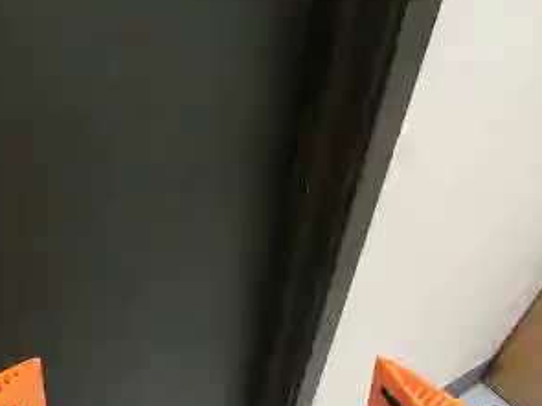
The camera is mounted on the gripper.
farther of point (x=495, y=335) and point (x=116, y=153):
point (x=495, y=335)
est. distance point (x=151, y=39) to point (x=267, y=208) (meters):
0.24
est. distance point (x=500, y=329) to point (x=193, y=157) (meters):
0.93
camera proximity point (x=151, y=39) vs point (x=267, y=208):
point (x=151, y=39)
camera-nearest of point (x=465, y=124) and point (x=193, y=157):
point (x=193, y=157)
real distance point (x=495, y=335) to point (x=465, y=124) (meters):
0.73
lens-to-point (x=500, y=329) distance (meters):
1.06
